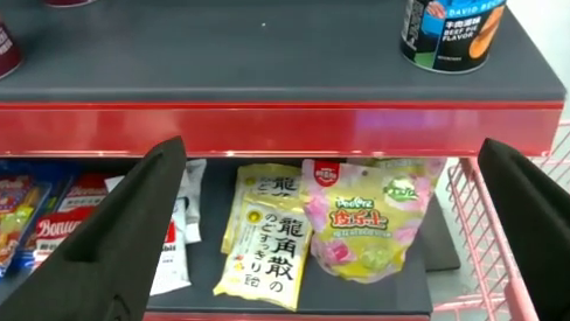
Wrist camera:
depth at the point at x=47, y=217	27.0 inches
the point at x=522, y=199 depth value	3.8 inches
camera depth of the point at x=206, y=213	27.8 inches
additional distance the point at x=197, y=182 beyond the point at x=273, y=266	4.9 inches
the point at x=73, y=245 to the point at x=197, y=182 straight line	26.1 inches
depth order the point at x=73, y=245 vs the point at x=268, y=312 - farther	the point at x=268, y=312
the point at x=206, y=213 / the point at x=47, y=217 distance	10.6 inches
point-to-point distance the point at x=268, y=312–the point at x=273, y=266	2.6 inches
